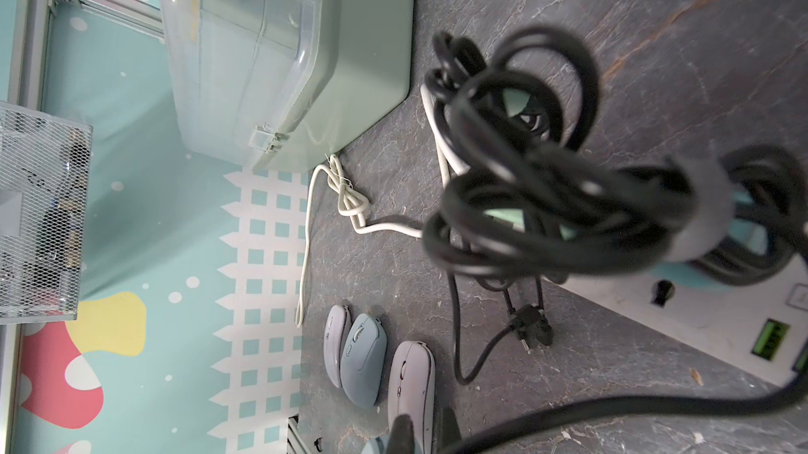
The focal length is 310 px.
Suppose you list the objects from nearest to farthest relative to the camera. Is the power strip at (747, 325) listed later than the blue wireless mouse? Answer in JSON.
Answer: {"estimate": "no"}
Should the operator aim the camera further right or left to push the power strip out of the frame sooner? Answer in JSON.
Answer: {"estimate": "left"}
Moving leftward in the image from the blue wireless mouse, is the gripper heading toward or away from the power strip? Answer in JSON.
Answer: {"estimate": "away from"}
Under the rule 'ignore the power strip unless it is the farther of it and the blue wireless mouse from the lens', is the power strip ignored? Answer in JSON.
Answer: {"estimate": "yes"}
